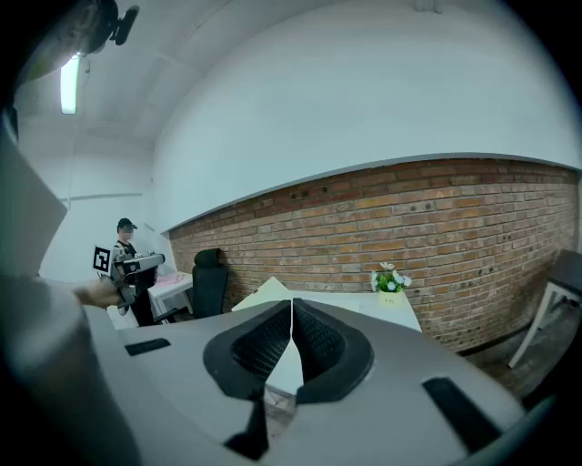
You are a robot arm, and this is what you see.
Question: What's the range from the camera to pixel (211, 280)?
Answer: About 43.3 inches from the camera.

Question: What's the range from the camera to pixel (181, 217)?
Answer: About 49.1 inches from the camera.

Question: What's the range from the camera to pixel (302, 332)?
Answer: About 3.5 inches from the camera.

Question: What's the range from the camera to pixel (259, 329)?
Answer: About 2.7 inches from the camera.

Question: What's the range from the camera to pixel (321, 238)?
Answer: About 31.8 inches from the camera.

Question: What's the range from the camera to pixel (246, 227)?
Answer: About 41.1 inches from the camera.

